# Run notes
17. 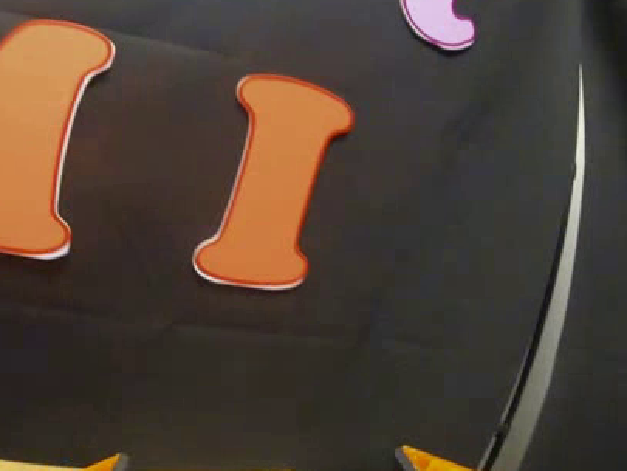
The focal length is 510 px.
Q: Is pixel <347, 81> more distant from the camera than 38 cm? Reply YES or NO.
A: YES
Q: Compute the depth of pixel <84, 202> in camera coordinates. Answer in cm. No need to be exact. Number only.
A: 53
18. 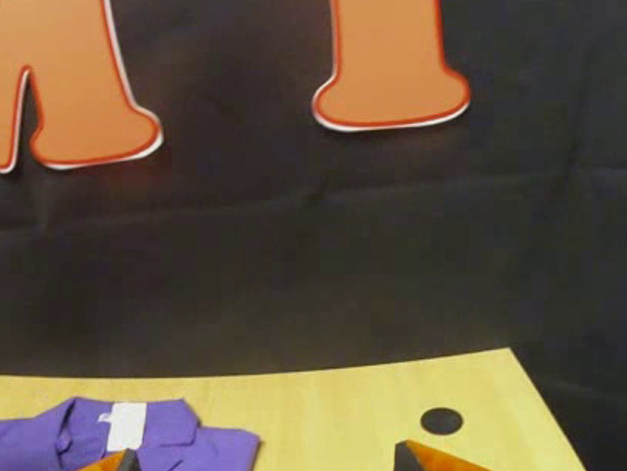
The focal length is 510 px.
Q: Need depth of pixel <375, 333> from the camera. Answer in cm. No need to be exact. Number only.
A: 67
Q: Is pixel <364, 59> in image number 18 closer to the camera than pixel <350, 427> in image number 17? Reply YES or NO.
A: YES
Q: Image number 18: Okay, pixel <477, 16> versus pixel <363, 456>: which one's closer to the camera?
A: pixel <477, 16>
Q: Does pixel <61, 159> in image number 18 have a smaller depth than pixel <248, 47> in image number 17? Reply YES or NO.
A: YES
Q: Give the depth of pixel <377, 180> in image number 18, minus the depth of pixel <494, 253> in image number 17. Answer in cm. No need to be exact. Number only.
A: -30
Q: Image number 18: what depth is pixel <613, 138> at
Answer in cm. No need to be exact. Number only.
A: 52
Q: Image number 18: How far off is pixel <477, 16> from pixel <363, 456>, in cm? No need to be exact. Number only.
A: 56
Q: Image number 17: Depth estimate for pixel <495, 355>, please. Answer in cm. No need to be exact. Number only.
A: 89
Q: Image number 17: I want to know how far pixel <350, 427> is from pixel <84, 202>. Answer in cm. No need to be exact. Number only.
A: 60
